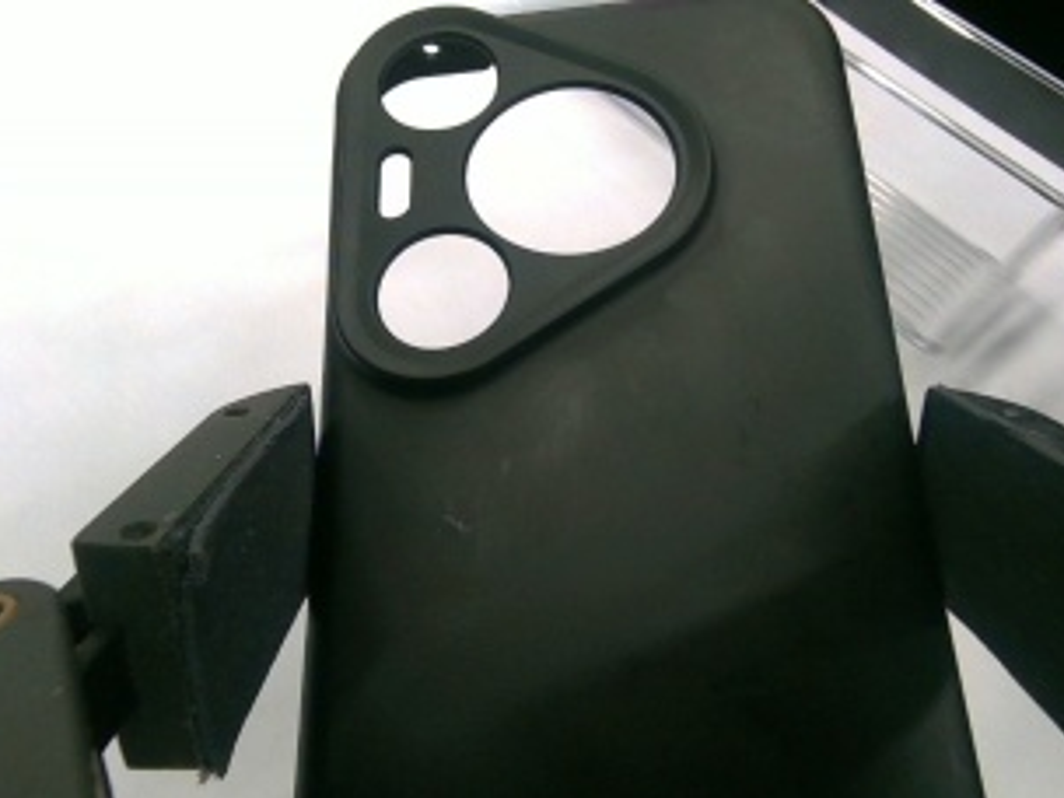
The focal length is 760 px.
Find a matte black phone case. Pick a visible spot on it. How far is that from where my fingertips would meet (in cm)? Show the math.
Where the fingertips would meet: at (603, 433), depth ≈ 11.2 cm
Matte black phone case: at (631, 656), depth ≈ 8.3 cm
Ahead = object depth - fingertip depth = 8.3 - 11.2 = -2.9 cm
Right of the fingertips ≈ 0.1 cm
Down from the fingertips ≈ 2.4 cm
Straight-line distance = √(ahead² + right² + down²) = √((-2.9)² + 0.1² + 2.4²) = 3.8 cm
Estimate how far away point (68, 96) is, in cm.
26.0
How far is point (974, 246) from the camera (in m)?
0.352
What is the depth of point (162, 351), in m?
0.208
